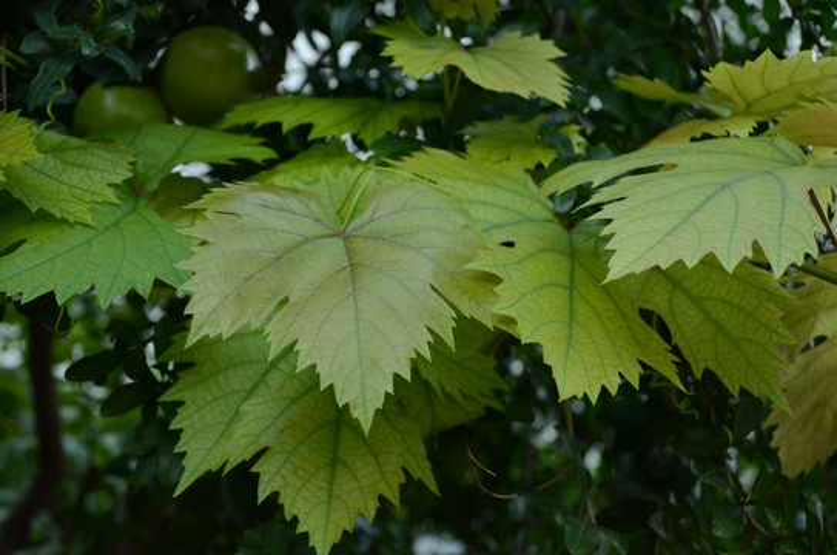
- What's the length of the vector from point (816, 73) to point (398, 258), in centimetres?
- ~26.6 cm.
- Which is nearest the camera out of the green round fruit seen at (207, 74) and the grape leaf seen at (333, 273)?
- The grape leaf.
- Checking: how far is point (799, 77) from my camera right now, in centimetres?
- ~69.5 cm.
- Calculate the distance from the green round fruit seen at (207, 74) to the grape leaf seen at (333, 273). Measure in centimetres.
- ~24.0 cm.
- Please report the distance between the lens and point (165, 151). Measure in centimetres.
- ~73.9 cm.
